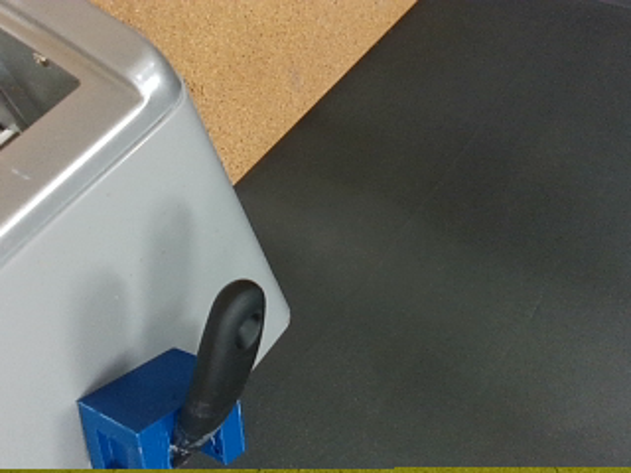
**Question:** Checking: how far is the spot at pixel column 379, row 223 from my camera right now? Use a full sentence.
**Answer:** The image puts the spot at pixel column 379, row 223 at a depth of 60.0 cm.

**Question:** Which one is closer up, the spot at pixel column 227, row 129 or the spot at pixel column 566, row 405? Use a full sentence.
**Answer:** From the camera's viewpoint, the closer of the spot at pixel column 227, row 129 and the spot at pixel column 566, row 405 is the spot at pixel column 566, row 405.

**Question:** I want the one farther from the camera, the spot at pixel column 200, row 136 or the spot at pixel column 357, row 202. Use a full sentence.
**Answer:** In this photo, of the spot at pixel column 200, row 136 and the spot at pixel column 357, row 202, the more distant one is the spot at pixel column 357, row 202.

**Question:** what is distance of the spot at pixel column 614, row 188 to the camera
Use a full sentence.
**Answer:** Judging by eye, the spot at pixel column 614, row 188 is 57.7 cm from the camera.

